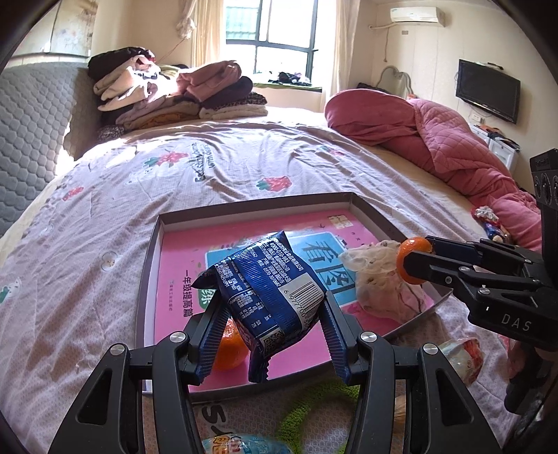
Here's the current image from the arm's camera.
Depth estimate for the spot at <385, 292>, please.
18 cm.
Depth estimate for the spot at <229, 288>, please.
10 cm.
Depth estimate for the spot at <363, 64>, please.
217 cm.
